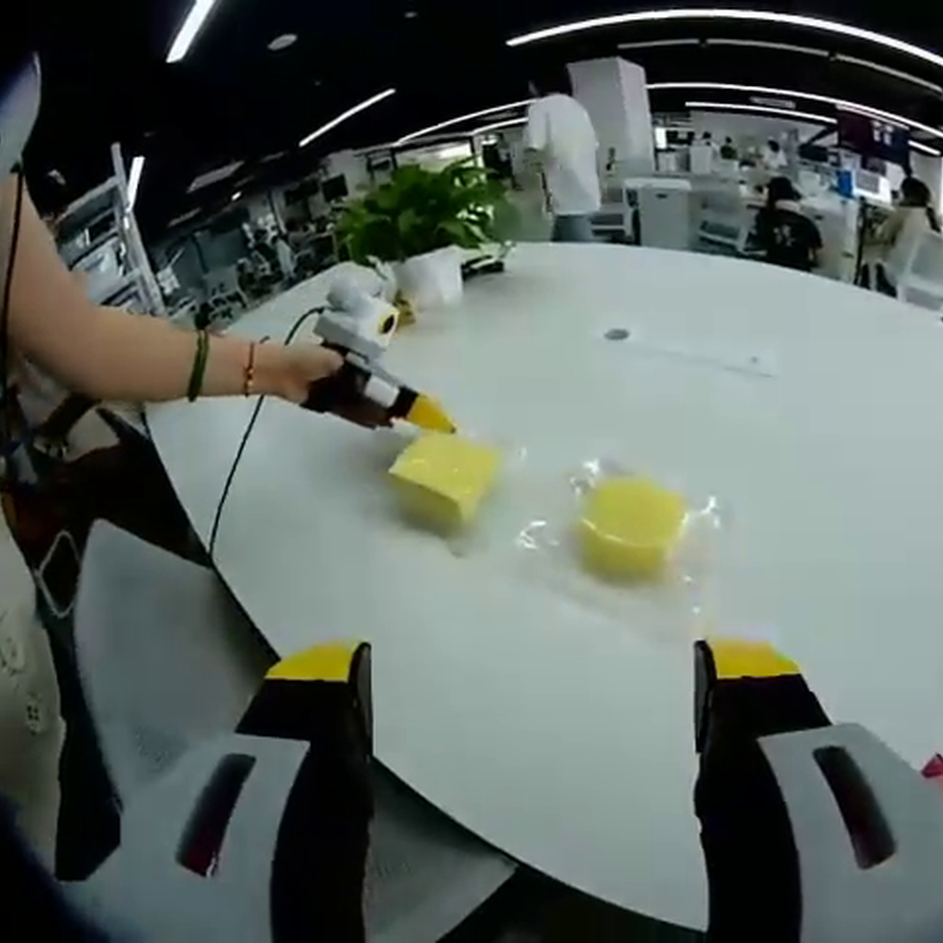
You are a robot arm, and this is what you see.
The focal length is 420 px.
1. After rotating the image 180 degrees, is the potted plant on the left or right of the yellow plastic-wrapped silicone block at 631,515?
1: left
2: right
2: right
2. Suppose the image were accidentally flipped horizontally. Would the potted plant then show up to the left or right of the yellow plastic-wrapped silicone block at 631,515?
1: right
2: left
1: right
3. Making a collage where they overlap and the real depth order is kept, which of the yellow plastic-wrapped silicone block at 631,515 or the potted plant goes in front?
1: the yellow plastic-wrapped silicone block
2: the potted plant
1: the yellow plastic-wrapped silicone block
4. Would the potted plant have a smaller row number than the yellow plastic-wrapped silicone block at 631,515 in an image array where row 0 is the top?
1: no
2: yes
2: yes
